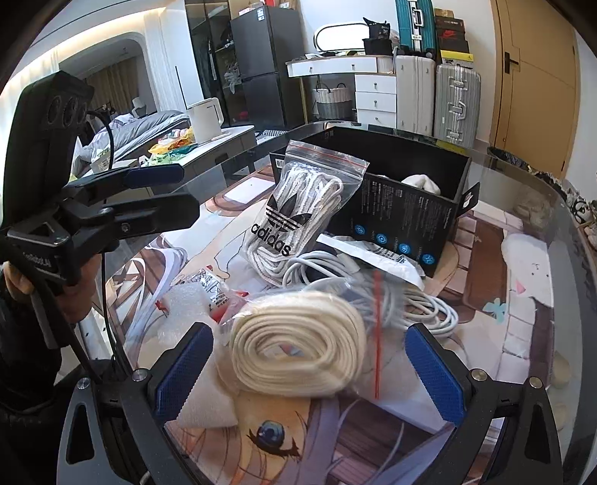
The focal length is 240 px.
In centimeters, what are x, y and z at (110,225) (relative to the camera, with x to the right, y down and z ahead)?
(-8.3, -1.0, 7.9)

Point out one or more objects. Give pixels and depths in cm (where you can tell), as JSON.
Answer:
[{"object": "tabletop", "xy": [527, 340]}, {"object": "cream webbing roll", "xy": [298, 342], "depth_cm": 10.7}]

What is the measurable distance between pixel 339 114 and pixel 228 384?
2160mm

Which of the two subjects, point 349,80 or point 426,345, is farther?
point 349,80

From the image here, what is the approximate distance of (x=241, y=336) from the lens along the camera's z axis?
0.366 ft

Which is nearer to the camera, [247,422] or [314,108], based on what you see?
[247,422]

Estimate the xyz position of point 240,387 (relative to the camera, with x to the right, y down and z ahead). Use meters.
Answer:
(-0.038, 0.091, 0.125)

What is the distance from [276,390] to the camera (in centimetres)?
10.9

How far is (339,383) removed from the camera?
0.338 feet

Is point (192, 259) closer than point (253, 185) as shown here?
Yes

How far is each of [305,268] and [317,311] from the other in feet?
0.161

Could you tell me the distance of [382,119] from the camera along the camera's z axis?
1.649 metres

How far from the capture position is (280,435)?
0.102m

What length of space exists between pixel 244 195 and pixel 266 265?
169 millimetres

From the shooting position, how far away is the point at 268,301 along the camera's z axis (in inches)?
4.47

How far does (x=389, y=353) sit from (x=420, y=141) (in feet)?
0.704

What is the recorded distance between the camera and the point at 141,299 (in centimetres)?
19.7

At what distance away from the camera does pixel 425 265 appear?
0.169 meters
